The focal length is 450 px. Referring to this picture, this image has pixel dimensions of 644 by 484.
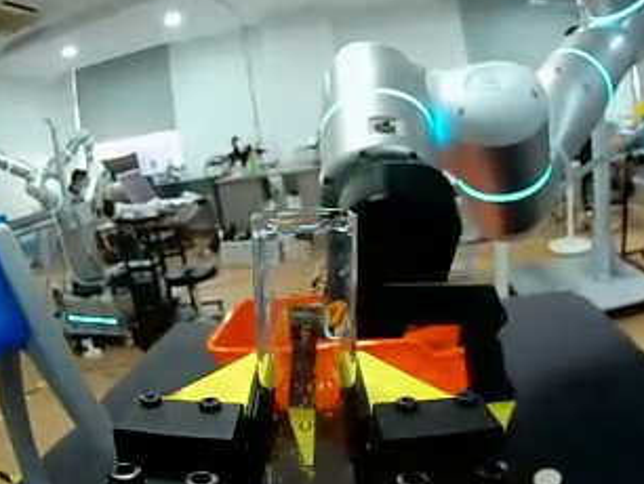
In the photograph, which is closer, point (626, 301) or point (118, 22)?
point (626, 301)

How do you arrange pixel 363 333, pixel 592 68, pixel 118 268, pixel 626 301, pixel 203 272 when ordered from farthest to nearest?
pixel 118 268, pixel 203 272, pixel 626 301, pixel 592 68, pixel 363 333

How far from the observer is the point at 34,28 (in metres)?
3.39

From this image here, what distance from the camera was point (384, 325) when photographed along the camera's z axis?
0.27 metres

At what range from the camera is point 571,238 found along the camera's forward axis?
307.3 cm

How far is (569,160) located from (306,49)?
4968mm

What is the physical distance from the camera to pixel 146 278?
264.1 centimetres

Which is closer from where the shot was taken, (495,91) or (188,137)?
(495,91)

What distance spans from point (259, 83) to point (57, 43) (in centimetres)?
246.3

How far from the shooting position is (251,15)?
4.63 meters

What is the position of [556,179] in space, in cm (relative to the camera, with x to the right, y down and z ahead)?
(23.3, -5.6, 39.7)

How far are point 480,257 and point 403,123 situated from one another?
9.860 ft

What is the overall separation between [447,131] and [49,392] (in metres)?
2.31

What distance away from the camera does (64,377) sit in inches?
9.59

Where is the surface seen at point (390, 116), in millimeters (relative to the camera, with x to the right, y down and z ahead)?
(52, -94, 327)

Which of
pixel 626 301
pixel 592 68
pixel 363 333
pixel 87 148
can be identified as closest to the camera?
pixel 363 333

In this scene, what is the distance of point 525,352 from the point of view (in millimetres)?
519

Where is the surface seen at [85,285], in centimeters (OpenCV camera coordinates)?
(-146.3, 30.2, 250.7)

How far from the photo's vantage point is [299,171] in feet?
13.02

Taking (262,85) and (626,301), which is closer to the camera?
(626,301)

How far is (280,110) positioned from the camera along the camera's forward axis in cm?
506.8

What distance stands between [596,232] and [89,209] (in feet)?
10.31

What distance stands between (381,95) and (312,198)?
359.4 centimetres
